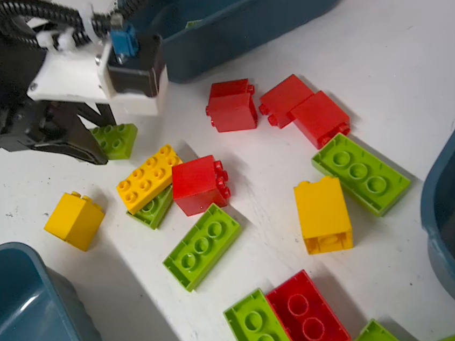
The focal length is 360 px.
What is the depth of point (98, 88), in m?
0.239
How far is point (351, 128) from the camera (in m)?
0.305
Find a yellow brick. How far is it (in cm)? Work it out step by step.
Location: (74, 222)
Endpoints: (56, 208), (97, 230)
Size in the image = √((97 - 56)² + (230 - 208)²) = 47 px
True size ≈ 4.4 cm
Depth = focal length × true size / size in the image = 360 × 4.4 / 47 = 33.7 cm
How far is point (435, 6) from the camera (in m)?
0.329
